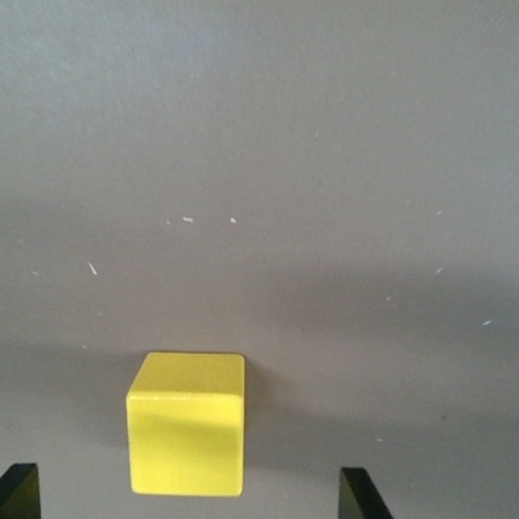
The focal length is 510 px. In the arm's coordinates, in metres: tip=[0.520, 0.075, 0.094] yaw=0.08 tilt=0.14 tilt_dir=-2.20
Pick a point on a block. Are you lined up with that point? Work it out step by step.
Block: pixel (185, 425)
Spot straight below the gripper: (213, 403)
Error right in the picture ≈ -0.012 m
Error up in the picture ≈ -0.010 m
Picture right, in the arm's axes = (cos(yaw), sin(yaw)) = (cos(0.08), sin(0.08)) = (0.997, 0.080)
Picture up, in the arm's axes = (-sin(yaw), cos(yaw)) = (-0.080, 0.997)
Move = error right * picture right + error up * picture up = -0.012 * (0.997, 0.080) + (-0.010) * (-0.080, 0.997) = (-0.011, -0.011) m
Goal = tip + move = (0.520, 0.075) + (-0.011, -0.011) = (0.509, 0.064) m
Length of the move = sqrt((-0.011)^2 + (-0.011)^2) = 0.016 m
Lined up (within 0.02 m)? 0.016 < 0.02, so yes
